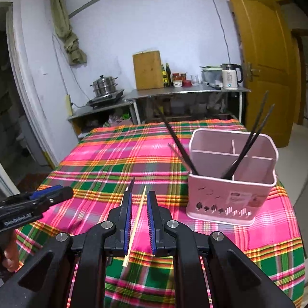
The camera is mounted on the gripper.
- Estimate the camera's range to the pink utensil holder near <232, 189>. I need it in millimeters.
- 190 mm
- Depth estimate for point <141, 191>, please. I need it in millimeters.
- 340 mm
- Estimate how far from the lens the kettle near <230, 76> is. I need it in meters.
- 1.018 m
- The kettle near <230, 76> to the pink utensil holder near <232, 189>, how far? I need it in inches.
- 48.4 in
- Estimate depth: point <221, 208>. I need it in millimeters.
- 222 mm
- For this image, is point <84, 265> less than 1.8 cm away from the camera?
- no
